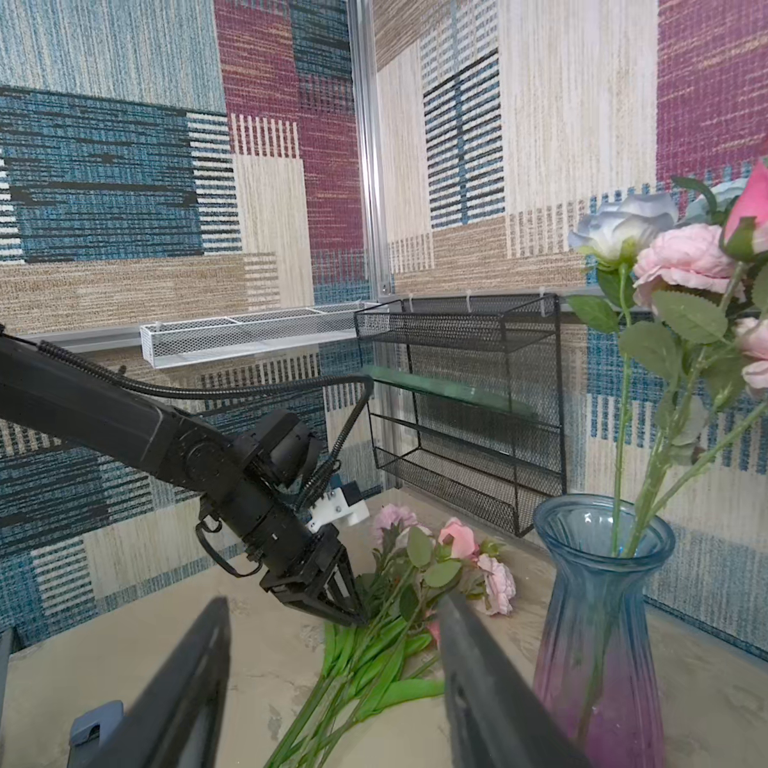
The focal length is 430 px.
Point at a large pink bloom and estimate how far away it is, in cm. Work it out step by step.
Pixel: (682, 260)
Endpoints: (675, 229), (686, 286)
Size in the image = √((686 - 675)² + (286 - 229)²) = 58 px
Real size ≈ 4.3 cm
Depth = focal length × real size / size in the image = 430 × 4.3 / 58 = 31.9 cm
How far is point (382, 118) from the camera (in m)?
0.86
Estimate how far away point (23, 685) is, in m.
0.55
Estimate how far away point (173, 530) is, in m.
0.78
